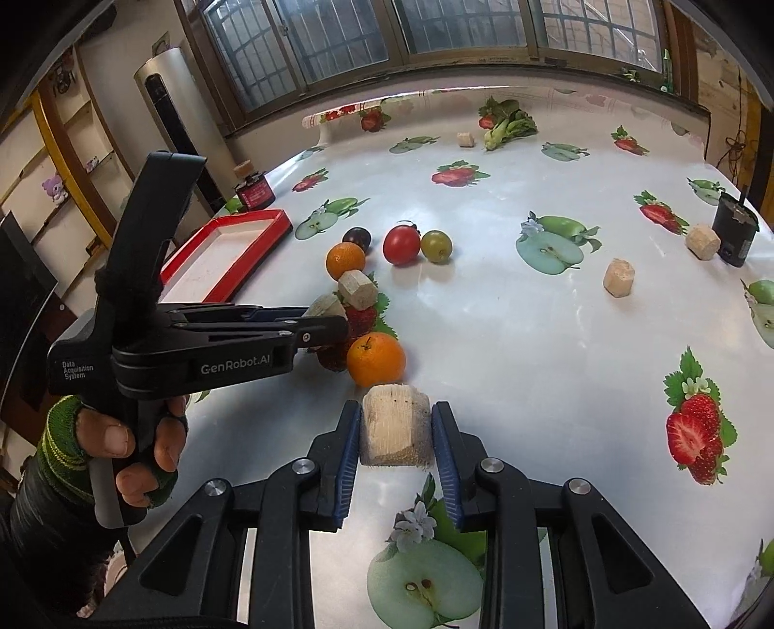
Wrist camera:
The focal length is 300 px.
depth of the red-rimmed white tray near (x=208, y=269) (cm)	35.8
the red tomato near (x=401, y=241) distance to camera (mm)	232
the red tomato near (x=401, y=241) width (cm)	3.0
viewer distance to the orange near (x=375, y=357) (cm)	16.8
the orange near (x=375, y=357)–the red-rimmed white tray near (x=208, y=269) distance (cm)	33.5
